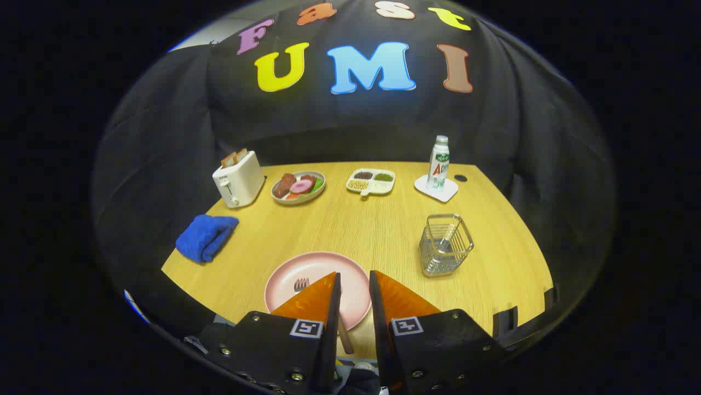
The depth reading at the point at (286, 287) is 29 cm.
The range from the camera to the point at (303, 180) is 63 cm.
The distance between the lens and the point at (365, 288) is 28 cm.
